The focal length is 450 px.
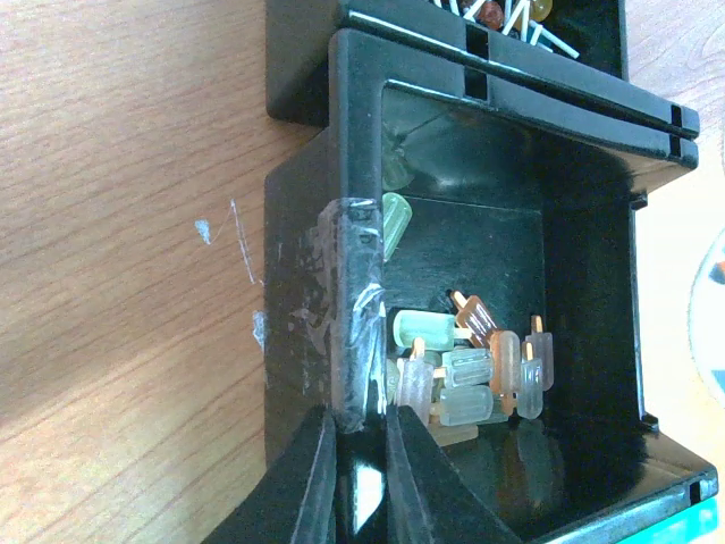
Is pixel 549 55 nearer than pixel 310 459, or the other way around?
pixel 310 459

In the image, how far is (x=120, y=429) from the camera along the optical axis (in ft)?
0.424

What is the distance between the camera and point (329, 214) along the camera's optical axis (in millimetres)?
90

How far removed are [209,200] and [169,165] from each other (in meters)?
0.016

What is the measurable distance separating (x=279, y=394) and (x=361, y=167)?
76mm

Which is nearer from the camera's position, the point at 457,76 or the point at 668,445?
the point at 457,76

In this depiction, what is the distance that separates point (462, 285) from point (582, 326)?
0.212 ft

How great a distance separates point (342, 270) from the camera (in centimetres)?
8.6

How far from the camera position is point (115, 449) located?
0.128m

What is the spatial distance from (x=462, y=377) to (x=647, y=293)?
0.553ft

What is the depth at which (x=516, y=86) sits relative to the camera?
111 mm

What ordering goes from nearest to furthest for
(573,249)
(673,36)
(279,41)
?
(279,41)
(573,249)
(673,36)

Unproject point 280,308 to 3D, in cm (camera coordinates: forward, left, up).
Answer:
(13.0, 2.4, -1.1)

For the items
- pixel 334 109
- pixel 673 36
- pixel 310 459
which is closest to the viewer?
pixel 310 459

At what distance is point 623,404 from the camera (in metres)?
0.194

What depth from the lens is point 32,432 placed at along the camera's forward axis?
11.9 centimetres

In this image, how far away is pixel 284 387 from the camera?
128 mm

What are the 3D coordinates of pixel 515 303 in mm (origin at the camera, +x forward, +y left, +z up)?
(209, -72, -15)

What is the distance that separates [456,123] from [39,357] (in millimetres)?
130

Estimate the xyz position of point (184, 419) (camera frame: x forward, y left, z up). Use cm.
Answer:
(13.8, 5.6, -4.6)

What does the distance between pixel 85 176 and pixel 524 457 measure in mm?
178

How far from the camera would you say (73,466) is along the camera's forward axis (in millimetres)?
123

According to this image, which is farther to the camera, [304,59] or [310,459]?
[304,59]
